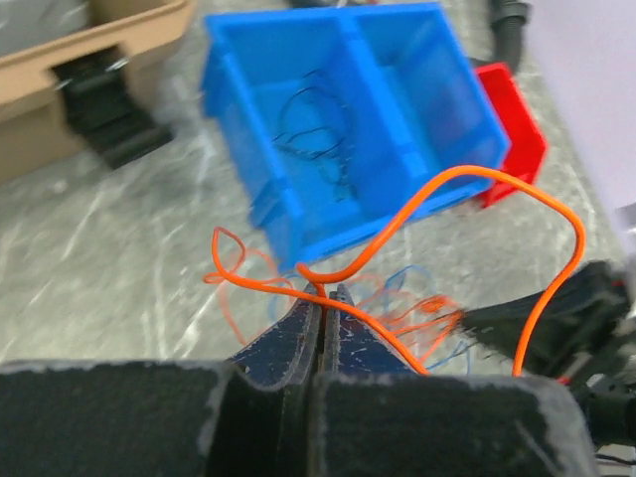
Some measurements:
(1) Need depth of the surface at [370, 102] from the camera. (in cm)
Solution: 45.3
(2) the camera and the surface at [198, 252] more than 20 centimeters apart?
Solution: yes
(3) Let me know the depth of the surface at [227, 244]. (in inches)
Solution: 18.0
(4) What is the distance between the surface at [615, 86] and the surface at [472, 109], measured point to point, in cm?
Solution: 36.8
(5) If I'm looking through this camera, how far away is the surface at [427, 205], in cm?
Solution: 50.1
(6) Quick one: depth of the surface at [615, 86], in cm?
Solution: 69.0
